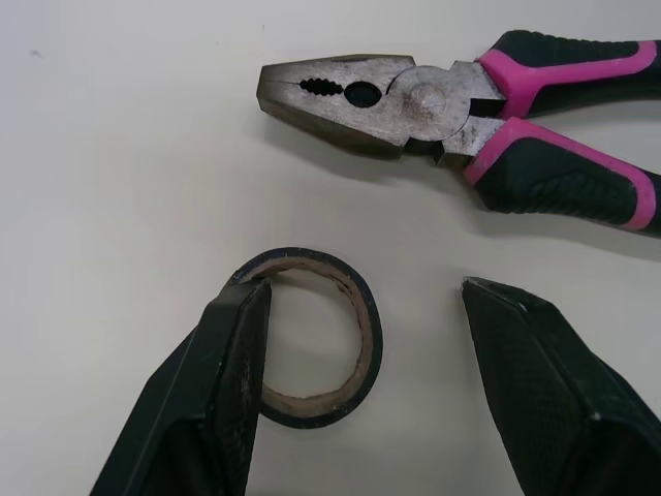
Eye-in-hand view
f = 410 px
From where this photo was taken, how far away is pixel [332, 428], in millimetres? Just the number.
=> 100
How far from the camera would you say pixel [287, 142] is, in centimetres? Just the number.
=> 11.7
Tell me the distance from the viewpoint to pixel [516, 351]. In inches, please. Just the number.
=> 3.0
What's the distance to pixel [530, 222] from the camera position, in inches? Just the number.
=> 4.4
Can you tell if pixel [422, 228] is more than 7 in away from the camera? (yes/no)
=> no
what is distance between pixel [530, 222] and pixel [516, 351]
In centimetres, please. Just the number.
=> 4.9
